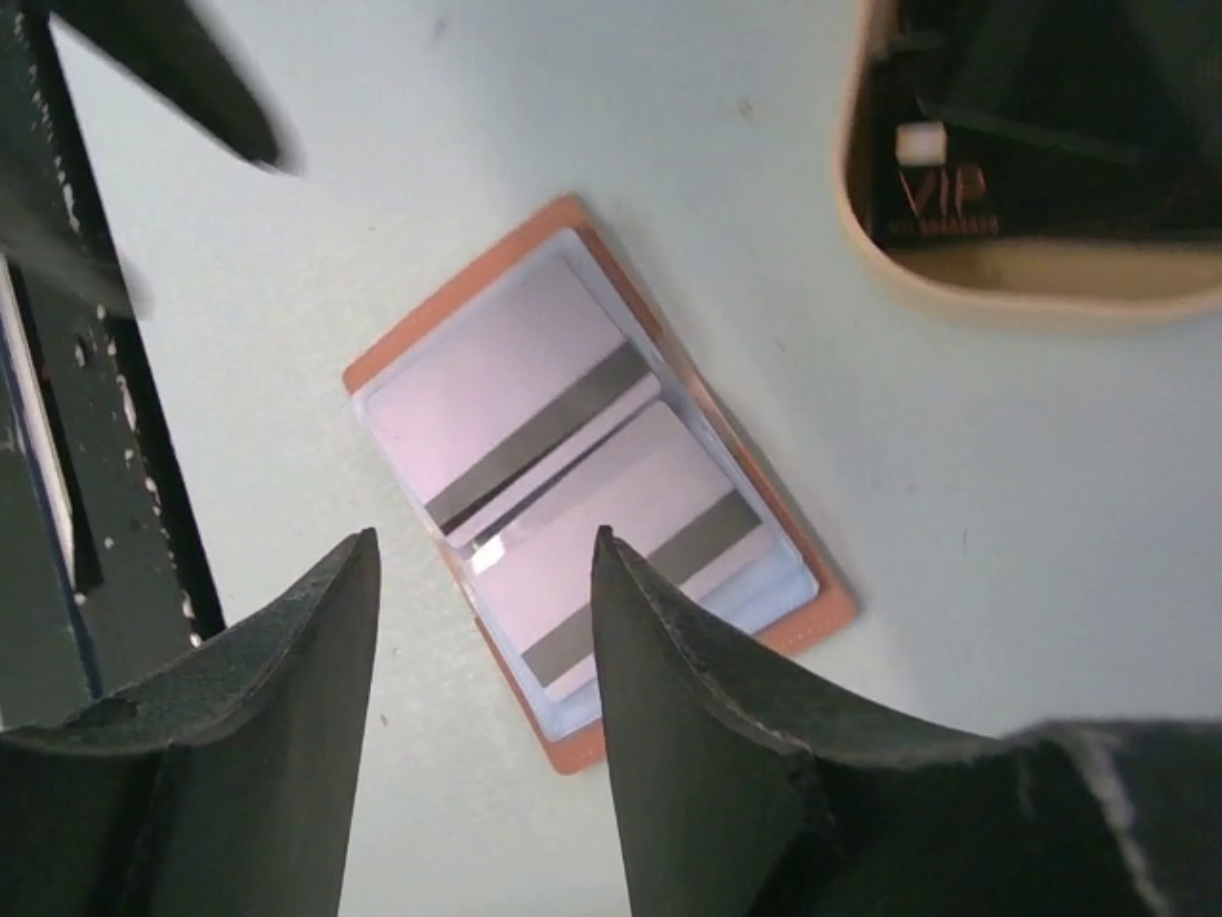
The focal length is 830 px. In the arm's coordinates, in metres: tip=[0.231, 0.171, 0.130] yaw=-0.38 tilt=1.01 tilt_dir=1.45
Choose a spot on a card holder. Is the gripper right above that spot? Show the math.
Card holder: pixel (543, 444)
Where the gripper would land: (628, 537)
Gap right in the image ≈ -0.024 m
Gap up in the image ≈ 0.029 m
Image right, in the arm's axes = (cos(yaw), sin(yaw)) = (cos(-0.38), sin(-0.38)) = (0.929, -0.371)
Image up, in the arm's axes = (-sin(yaw), cos(yaw)) = (0.371, 0.929)
Move = gap right × image right + gap up × image up = -0.024 × (0.929, -0.371) + 0.029 × (0.371, 0.929) = (-0.012, 0.036) m
New position = tip + move = (0.231, 0.171) + (-0.012, 0.036) = (0.219, 0.207) m
Distance to move = √((-0.012)² + 0.036²) = 0.038 m
Lined up (within 0.02 m)? 0.038 ≥ 0.02, so no
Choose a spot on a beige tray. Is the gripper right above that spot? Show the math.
Beige tray: pixel (1179, 287)
Where the gripper would land: (628, 537)
Gap right in the image ≈ 0.137 m
Gap up in the image ≈ 0.059 m
Image right, in the arm's axes = (cos(yaw), sin(yaw)) = (cos(-0.38), sin(-0.38)) = (0.929, -0.371)
Image up, in the arm's axes = (-sin(yaw), cos(yaw)) = (0.371, 0.929)
Move = gap right × image right + gap up × image up = 0.137 × (0.929, -0.371) + 0.059 × (0.371, 0.929) = (0.149, 0.004) m
New position = tip + move = (0.231, 0.171) + (0.149, 0.004) = (0.380, 0.175) m
Distance to move = √(0.149² + 0.004²) = 0.149 m
Lined up (within 0.02 m)? 0.149 ≥ 0.02, so no
